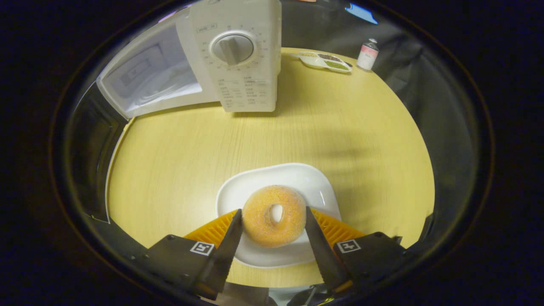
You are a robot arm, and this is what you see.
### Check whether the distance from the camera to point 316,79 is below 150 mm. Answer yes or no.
no

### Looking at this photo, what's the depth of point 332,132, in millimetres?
From the lens, point 332,132 is about 220 mm away.

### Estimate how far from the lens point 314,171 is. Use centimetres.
Along the camera's viewing axis, point 314,171 is 18.4 cm out.

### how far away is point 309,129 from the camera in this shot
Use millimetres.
From the viewpoint of this photo, point 309,129 is 222 mm away.

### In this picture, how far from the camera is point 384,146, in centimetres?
Looking through the camera, point 384,146 is about 20.7 cm away.

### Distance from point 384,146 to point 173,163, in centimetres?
The direct distance between point 173,163 and point 384,146 works out to 40.8 cm.

